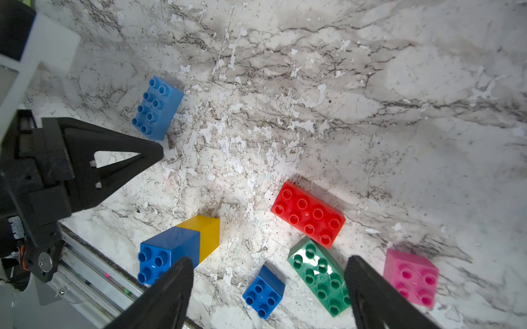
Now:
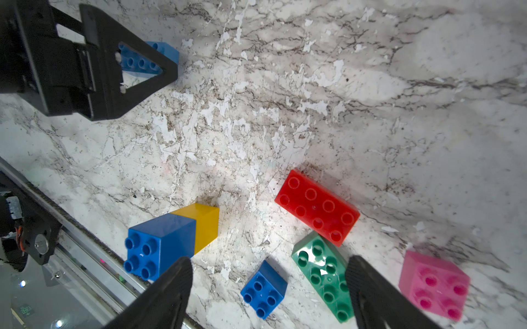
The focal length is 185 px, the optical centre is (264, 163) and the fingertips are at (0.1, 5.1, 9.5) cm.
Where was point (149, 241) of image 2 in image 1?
[160, 253]
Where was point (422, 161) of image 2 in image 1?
[396, 170]
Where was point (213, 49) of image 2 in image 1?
[210, 74]
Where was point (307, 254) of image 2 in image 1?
[301, 257]
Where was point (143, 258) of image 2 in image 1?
[155, 269]
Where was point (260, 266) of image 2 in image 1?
[260, 270]
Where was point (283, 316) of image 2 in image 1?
[282, 315]
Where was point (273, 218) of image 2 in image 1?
[269, 226]
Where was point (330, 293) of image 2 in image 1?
[323, 291]
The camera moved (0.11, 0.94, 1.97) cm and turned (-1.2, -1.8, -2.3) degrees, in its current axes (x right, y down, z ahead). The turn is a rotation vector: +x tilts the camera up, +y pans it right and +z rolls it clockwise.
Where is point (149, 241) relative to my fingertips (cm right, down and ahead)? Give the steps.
Match in image 1: (160, 253)
Lens distortion: small
Corrected for the turn = (160, 253) rotated by (1.2, 1.8, 2.3) degrees = (165, 243)
Disparity in x = 165 - 149 = 16 px
Pixels from centre = 165 - 264 = -99 px
Depth = (focal length * move right - pixels from centre * move ahead) / disparity = (185 * 0.11 - (-99) * 1.97) / 16 = (20.35 - (-195.03)) / 16 = 215.38 / 16 = 13.5 cm
Right of the camera: about -8.4 cm
Down from the camera: about 5.3 cm
From the fingertips = (right, down, depth) - fingertips = (-8.4, 5.3, 13.5) - (0.1, 5.1, 9.5) = (-8.5, 0.2, 4.0) cm
If I closed now, would that point be between the fingertips? no
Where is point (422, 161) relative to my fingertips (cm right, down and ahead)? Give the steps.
Match in image 1: (396, 170)
Lens distortion: small
Corrected for the turn = (396, 170) rotated by (1.2, 1.8, 2.3) degrees = (405, 172)
Disparity in x = 405 - 422 = -17 px
Pixels from centre = 405 - 264 = 141 px
Depth = (focal length * move right - pixels from centre * move ahead) / disparity = (185 * 0.11 - 141 * 1.97) / (-17) = (20.35 - 277.77) / (-17) = -257.42 / (-17) = 15.1 cm
Right of the camera = (x - centre x) * depth / focal length = (422 - 264) * 15.1 / 185 = 12.9 cm
Down from the camera = (y - centre y) * depth / focal length = (161 - 163) * 15.1 / 185 = -0.2 cm
From the fingertips = (right, down, depth) - fingertips = (12.9, -0.2, 15.1) - (0.1, 5.1, 9.5) = (12.8, -5.3, 5.6) cm
If I closed now, would that point be between the fingertips? no
